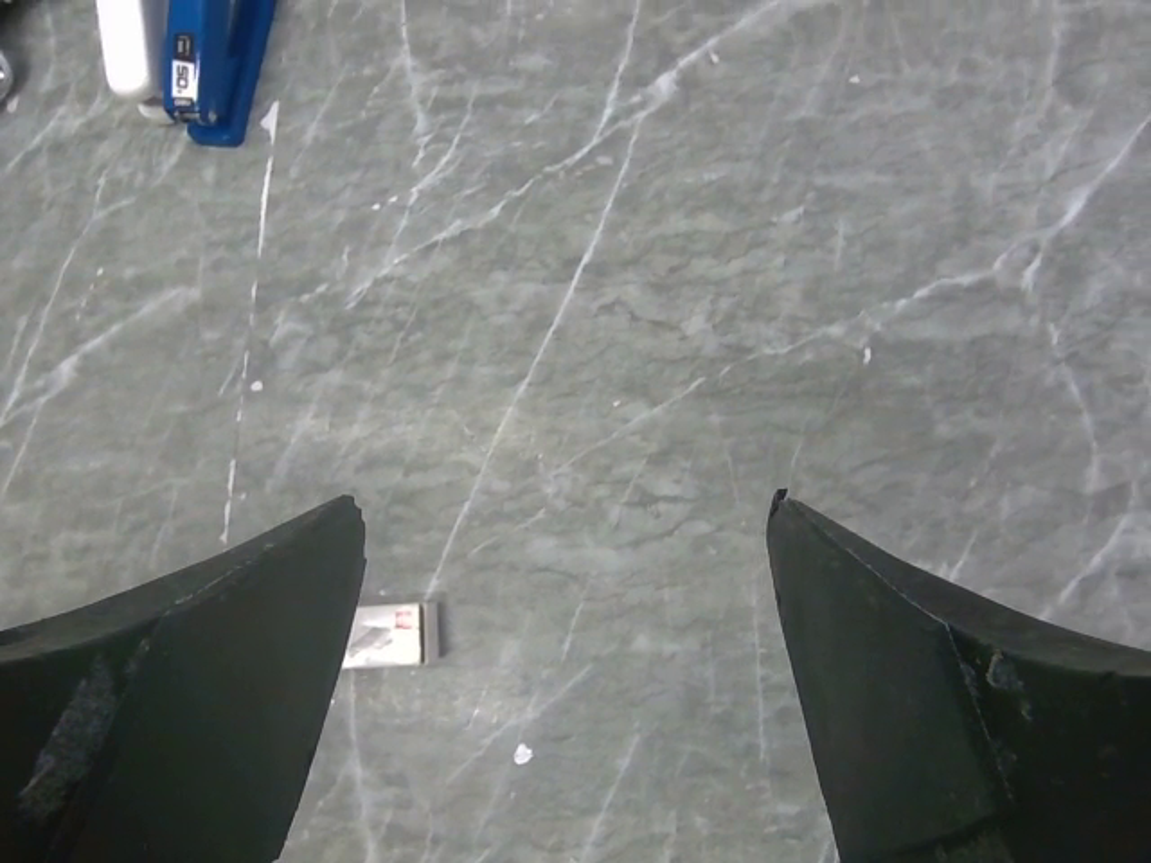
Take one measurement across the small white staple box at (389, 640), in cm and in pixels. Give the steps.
Real size ≈ 2.9 cm
Edge pixels: (388, 604), (391, 665)
Size in pixels = √((391 − 388)² + (665 − 604)²) = 61 px
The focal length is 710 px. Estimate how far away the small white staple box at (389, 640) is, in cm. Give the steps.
Depth = focal length × real size / size in pixels = 710 × 2.9 / 61 = 33.8 cm
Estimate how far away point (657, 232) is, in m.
0.380
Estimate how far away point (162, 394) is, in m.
0.400
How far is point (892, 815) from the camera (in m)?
0.088
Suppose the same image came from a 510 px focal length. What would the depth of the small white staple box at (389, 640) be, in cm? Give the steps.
Depth = focal length × real size / size in pixels = 510 × 2.9 / 61 = 24.2 cm
